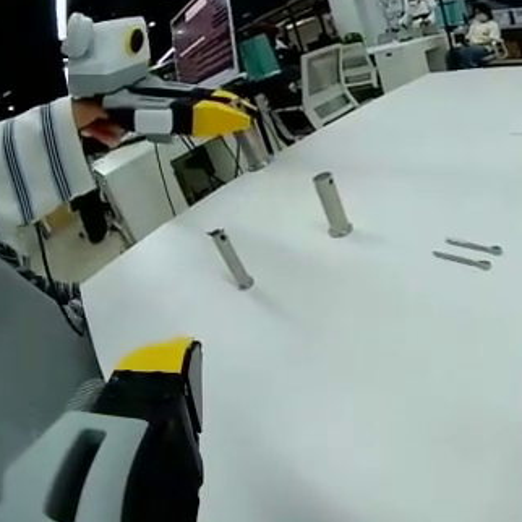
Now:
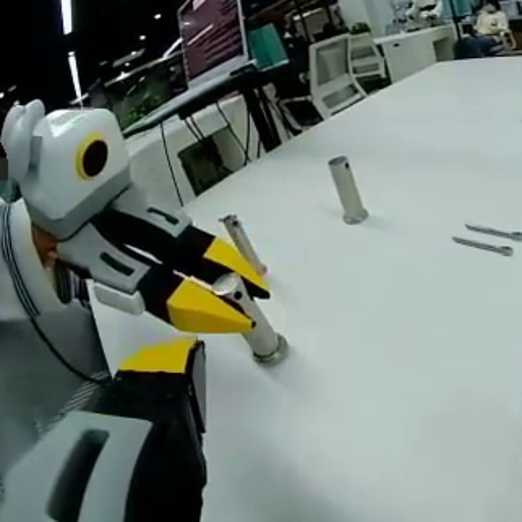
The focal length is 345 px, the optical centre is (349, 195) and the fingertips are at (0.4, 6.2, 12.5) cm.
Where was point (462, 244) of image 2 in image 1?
[442, 259]
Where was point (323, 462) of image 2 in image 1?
[312, 465]
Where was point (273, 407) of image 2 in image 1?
[264, 412]
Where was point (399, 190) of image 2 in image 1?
[384, 203]
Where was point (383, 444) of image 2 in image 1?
[368, 449]
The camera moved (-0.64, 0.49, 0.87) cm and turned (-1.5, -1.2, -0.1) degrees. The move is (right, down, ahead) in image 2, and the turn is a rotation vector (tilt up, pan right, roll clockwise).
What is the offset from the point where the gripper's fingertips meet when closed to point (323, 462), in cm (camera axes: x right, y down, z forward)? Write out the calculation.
Same point in image 1: (312, 465)
Lens distortion: too large to triangulate
Depth ≈ 13.8 cm
Right of the camera ≈ -1.3 cm
Down from the camera ≈ 13.8 cm
From the fingertips = (right, down, depth) − fingertips = (-1.3, 13.8, 13.8) − (0.4, 6.2, 12.5) = (-1.7, 7.6, 1.3) cm
If I closed now, would that point be between the fingertips? no
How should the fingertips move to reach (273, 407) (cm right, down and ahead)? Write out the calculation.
Same point in image 1: (264, 412)
Lens distortion: too large to triangulate
Depth ≈ 17.6 cm
Right of the camera ≈ -4.6 cm
Down from the camera ≈ 12.8 cm
From the fingertips = (right, down, depth) − fingertips = (-4.6, 12.8, 17.6) − (0.4, 6.2, 12.5) = (-5.0, 6.6, 5.1) cm
If I closed now, would that point be between the fingertips? no
